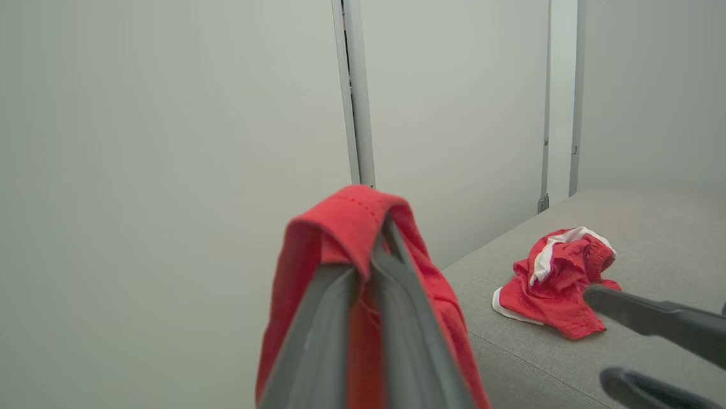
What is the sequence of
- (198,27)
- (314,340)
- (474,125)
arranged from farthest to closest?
(474,125) > (198,27) > (314,340)

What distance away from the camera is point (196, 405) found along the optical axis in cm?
63.3

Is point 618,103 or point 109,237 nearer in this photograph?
point 109,237

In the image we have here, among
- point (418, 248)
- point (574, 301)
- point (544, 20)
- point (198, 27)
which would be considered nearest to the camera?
point (418, 248)

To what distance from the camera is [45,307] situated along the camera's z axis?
46.0 cm

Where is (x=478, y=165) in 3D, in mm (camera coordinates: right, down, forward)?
(402, -135, 1067)

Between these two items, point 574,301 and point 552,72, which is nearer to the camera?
point 574,301

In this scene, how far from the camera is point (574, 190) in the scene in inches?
50.01

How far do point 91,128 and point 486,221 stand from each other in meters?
1.146

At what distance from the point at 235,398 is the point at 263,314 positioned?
0.623 feet

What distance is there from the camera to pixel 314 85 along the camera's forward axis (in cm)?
66.5

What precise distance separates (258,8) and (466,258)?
0.671 meters

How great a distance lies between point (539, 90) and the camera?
1216mm

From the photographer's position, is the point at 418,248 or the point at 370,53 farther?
the point at 370,53

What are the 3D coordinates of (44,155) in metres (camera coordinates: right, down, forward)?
(-0.450, -0.069, 0.430)

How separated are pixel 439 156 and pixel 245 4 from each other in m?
0.635

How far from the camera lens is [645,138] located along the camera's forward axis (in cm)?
102.8

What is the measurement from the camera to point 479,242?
1169 millimetres

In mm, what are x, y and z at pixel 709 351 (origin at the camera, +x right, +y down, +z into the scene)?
(128, 55, 105)

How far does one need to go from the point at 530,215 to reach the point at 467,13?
0.895 meters

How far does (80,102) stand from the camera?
0.443m

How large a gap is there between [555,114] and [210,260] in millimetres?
1374

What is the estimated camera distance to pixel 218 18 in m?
0.527
